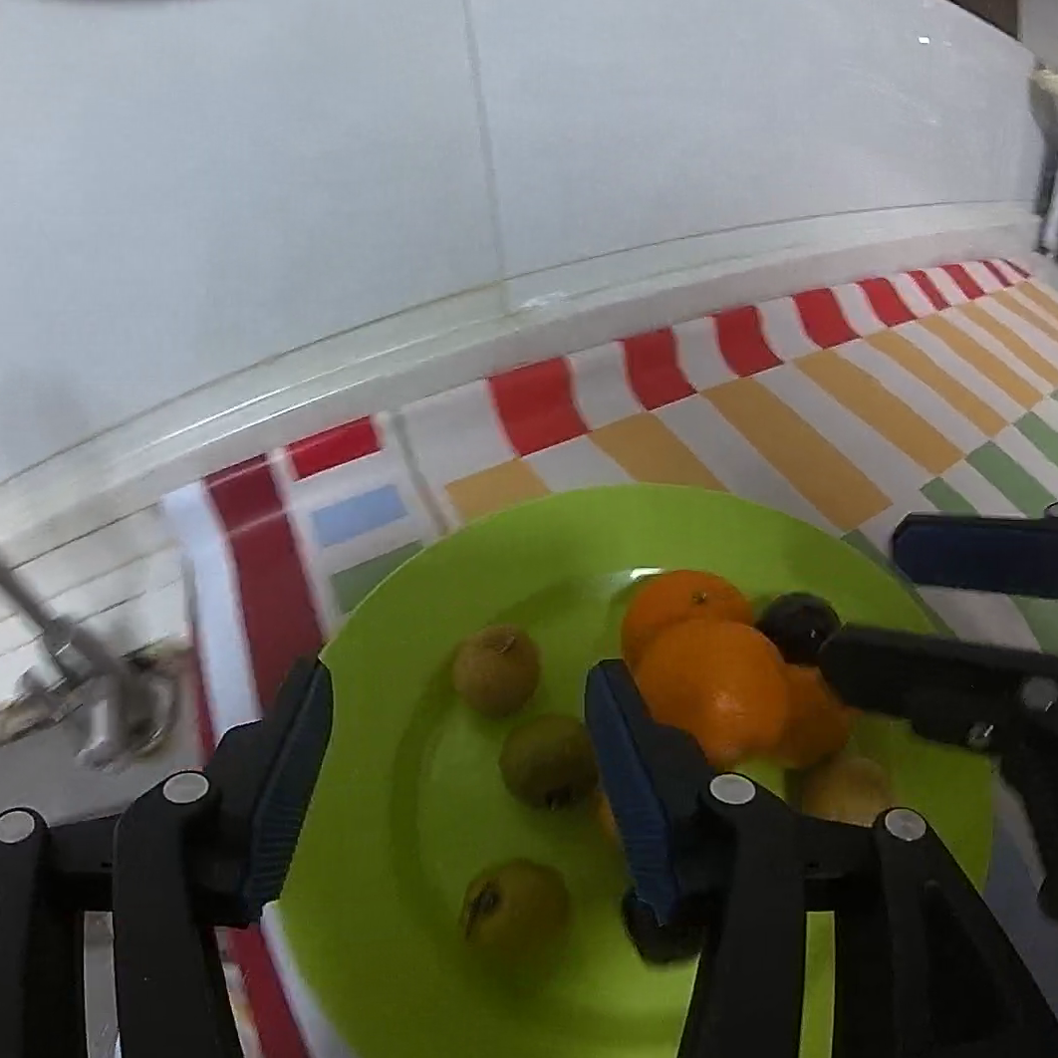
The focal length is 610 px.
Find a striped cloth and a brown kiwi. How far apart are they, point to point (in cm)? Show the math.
Striped cloth: at (960, 387), depth ≈ 27.4 cm
Brown kiwi: at (495, 665), depth ≈ 18.0 cm
Offset in the image plane ≈ 32.1 cm
Depth offset = 27.4 - 18.0 = 9.4 cm
Straight-line distance = √(offset in the image plane² + depth offset²) = √(32.1² + 9.4²) = 33.4 cm
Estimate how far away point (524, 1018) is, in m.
0.118
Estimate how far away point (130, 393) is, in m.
0.233
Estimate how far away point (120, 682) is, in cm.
20.3
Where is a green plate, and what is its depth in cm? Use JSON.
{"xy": [401, 796], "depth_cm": 16.8}
